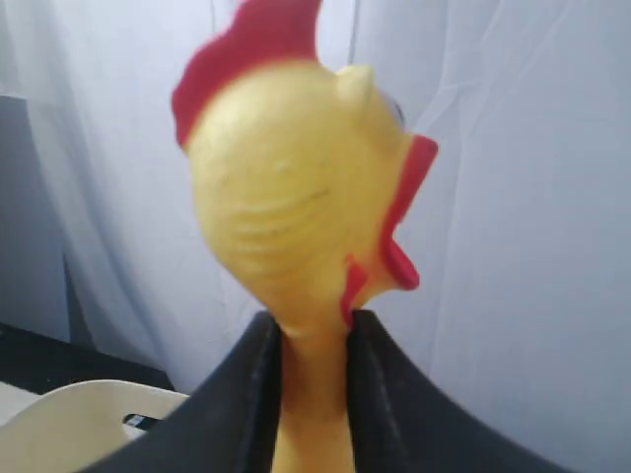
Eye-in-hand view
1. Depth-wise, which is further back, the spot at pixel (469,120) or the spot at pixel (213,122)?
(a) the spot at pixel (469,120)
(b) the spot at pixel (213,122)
(a) the spot at pixel (469,120)
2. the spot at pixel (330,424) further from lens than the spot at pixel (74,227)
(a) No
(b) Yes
(a) No
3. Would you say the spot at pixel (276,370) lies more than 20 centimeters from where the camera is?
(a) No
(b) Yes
(a) No
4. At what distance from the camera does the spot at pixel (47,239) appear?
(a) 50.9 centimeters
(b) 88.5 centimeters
(b) 88.5 centimeters
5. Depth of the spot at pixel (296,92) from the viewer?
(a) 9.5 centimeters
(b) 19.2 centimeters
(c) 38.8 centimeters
(a) 9.5 centimeters
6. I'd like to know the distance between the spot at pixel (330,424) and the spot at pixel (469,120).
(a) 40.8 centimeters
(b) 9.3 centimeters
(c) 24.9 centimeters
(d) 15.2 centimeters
(a) 40.8 centimeters
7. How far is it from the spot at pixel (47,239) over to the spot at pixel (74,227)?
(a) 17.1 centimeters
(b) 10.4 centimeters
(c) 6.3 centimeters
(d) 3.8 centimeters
(b) 10.4 centimeters
